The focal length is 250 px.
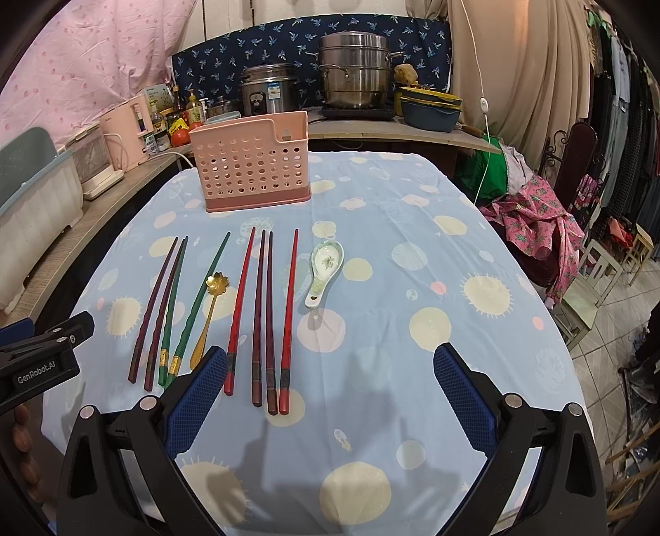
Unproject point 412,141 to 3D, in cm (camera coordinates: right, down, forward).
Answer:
(28.1, -47.4, 77.2)

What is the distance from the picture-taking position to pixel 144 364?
0.668 feet

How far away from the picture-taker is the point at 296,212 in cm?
38.2

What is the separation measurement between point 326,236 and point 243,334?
0.170m

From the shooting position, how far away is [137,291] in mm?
274

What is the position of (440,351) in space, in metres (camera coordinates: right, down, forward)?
(0.048, 0.033, 0.102)

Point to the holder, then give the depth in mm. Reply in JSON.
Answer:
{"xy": [252, 165], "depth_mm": 356}

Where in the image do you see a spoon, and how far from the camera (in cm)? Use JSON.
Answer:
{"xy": [324, 272], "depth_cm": 29.0}

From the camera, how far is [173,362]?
0.205 metres

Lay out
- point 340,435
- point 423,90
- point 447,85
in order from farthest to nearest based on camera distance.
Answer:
point 447,85, point 423,90, point 340,435

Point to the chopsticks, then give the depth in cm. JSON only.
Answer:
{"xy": [258, 317], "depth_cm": 24.8}

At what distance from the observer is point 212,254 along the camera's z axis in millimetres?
322

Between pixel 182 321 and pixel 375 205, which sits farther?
pixel 375 205

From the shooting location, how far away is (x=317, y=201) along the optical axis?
0.409 m

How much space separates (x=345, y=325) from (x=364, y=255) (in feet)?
0.338

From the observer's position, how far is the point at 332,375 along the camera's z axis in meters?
0.205

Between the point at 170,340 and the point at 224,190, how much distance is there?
0.848 ft

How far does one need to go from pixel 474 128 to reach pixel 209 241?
1.007 meters

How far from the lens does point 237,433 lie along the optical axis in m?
0.166

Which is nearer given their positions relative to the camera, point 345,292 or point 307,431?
point 307,431
